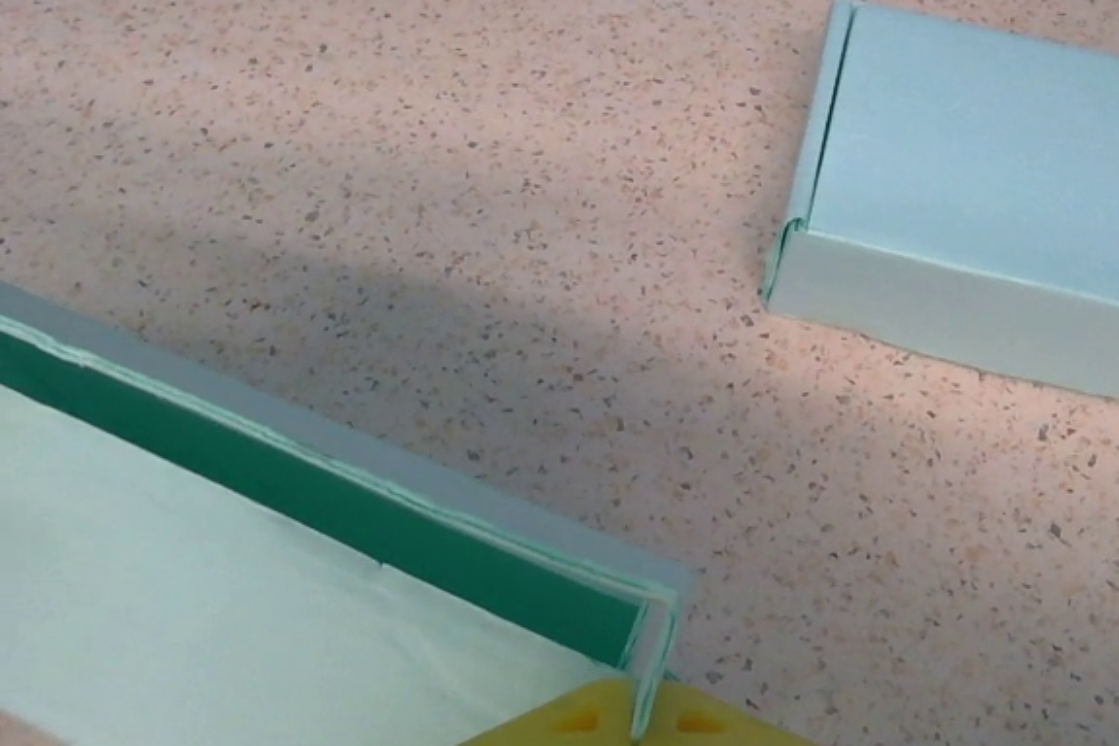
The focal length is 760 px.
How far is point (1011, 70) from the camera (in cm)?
24.1
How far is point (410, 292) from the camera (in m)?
0.25
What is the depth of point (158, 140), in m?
0.28
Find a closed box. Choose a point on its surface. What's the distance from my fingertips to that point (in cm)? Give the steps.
Where the fingertips would meet: at (635, 725), depth ≈ 9.3 cm
Closed box: at (1020, 210), depth ≈ 21.8 cm
Ahead = object depth - fingertip depth = 21.8 - 9.3 = 12.5 cm
Right of the fingertips ≈ 11.3 cm
Down from the fingertips ≈ -10.2 cm
Straight-line distance = √(ahead² + right² + down²) = √(12.5² + 11.3² + (-10.2)²) = 19.7 cm
